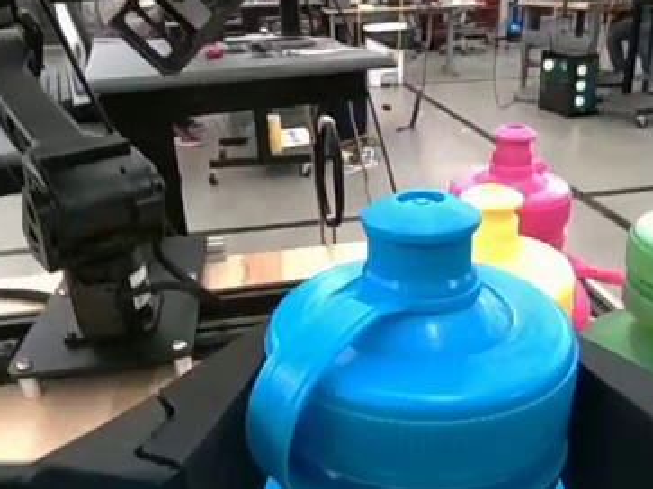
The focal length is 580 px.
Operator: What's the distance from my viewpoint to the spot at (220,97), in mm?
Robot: It's about 868 millimetres away.
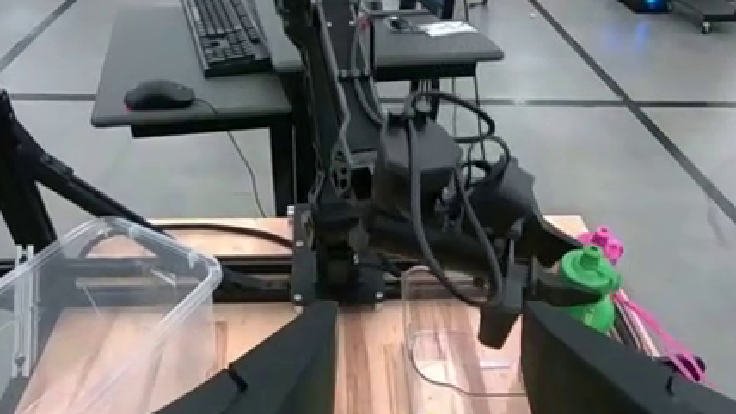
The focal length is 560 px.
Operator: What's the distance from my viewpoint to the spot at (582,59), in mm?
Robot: It's about 3835 millimetres away.
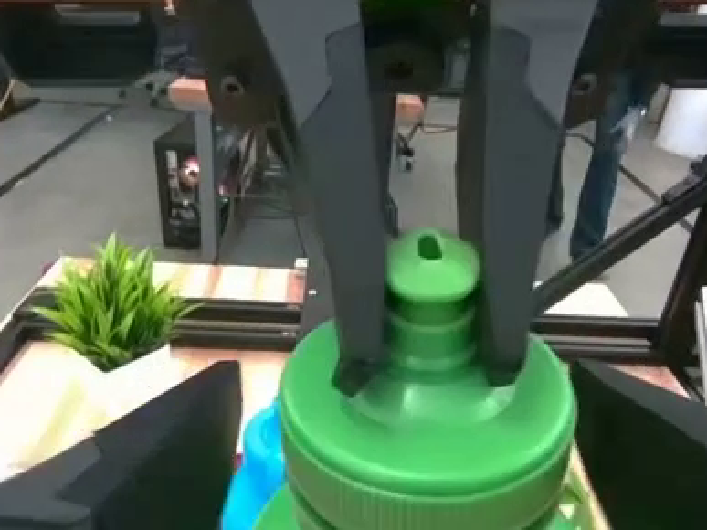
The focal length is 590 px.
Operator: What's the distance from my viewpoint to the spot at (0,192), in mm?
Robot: It's about 3140 millimetres away.
